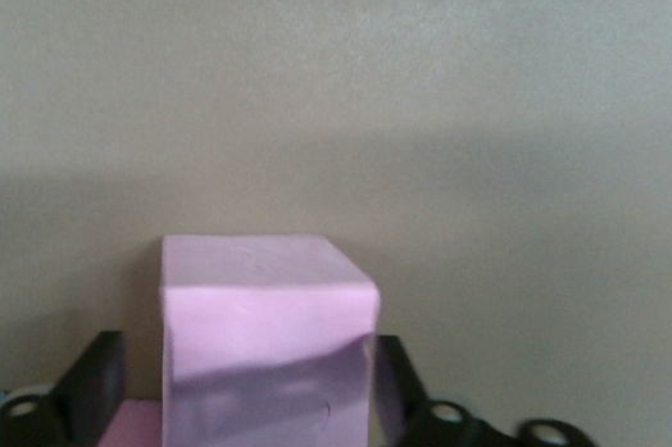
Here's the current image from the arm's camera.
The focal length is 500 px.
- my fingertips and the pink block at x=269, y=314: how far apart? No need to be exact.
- Distance from the fingertips to the pink block at x=269, y=314: 0.03 meters.
